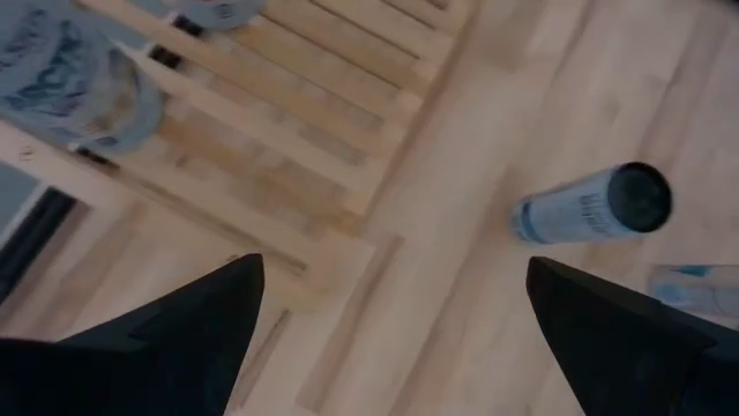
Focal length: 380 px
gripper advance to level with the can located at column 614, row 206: 16.6 cm
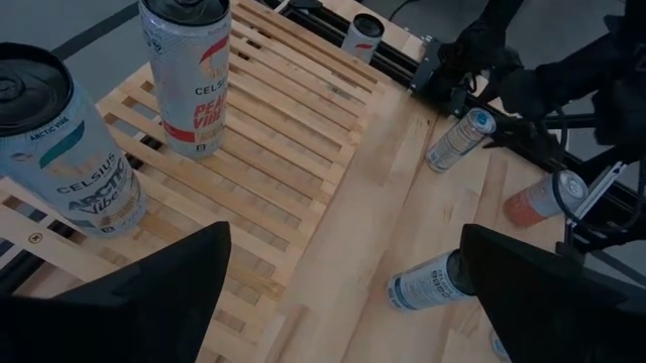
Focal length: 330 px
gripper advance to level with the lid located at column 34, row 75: 6.9 cm
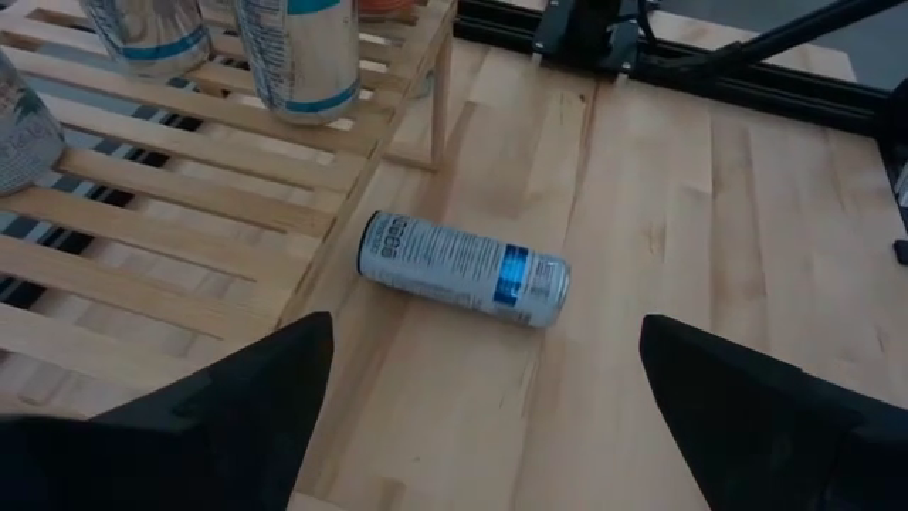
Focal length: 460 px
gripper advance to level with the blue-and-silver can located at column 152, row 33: 15.9 cm
